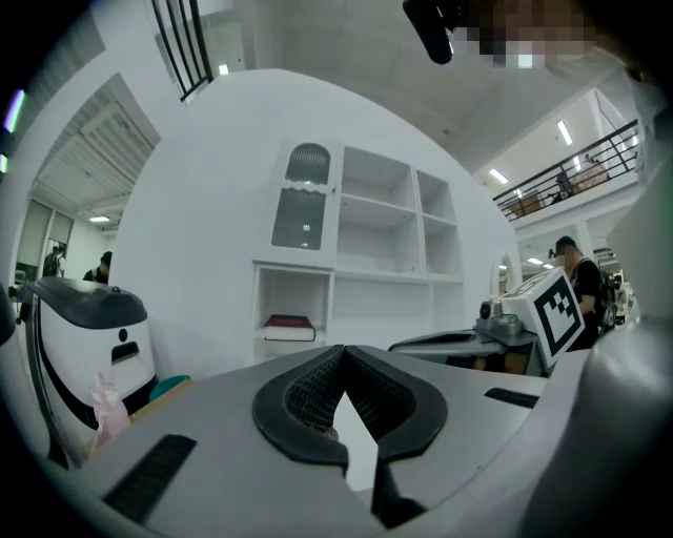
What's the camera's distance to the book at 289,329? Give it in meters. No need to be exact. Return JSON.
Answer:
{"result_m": 0.47}
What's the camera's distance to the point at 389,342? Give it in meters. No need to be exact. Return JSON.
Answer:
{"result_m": 0.83}
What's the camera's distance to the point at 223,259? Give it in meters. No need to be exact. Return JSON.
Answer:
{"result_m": 0.70}
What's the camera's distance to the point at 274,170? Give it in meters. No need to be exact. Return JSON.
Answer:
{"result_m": 0.58}
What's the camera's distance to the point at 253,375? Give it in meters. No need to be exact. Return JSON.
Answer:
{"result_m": 0.06}
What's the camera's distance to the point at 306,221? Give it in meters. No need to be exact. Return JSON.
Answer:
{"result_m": 0.58}
